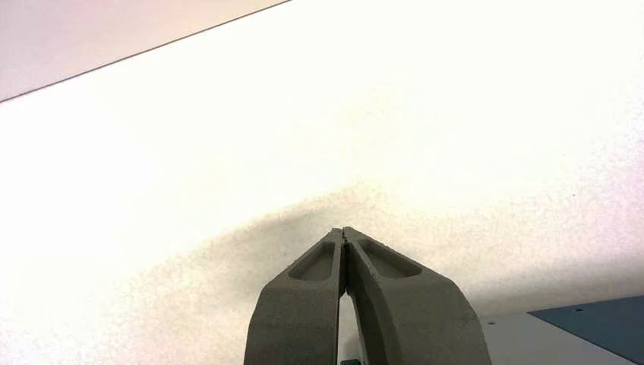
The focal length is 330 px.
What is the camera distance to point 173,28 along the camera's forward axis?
20.8cm

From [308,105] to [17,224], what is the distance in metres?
0.201

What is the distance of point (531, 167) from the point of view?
216mm

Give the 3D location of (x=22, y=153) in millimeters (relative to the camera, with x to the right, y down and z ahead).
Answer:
(-195, -19, 213)

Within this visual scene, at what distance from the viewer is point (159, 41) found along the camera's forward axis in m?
0.214

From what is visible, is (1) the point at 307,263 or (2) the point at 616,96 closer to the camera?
(1) the point at 307,263

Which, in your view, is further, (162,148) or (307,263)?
(162,148)

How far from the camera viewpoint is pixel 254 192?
0.695 feet

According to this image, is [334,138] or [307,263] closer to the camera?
[307,263]

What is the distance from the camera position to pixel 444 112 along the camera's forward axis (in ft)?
0.724

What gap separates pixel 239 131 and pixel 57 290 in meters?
0.150

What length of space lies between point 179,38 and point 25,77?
95 mm

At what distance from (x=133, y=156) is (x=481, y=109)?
0.765ft

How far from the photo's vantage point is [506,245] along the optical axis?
209 millimetres

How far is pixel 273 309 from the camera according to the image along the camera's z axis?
2.90 inches

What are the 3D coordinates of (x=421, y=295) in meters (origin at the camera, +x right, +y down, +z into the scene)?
(0.024, 0.027, 0.078)

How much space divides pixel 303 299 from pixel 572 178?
0.221 m

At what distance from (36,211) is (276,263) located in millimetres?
158

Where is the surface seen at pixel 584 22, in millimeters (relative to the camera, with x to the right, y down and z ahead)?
(186, -114, 231)

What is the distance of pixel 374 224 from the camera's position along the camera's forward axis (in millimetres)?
210

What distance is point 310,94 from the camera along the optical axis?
0.725 feet
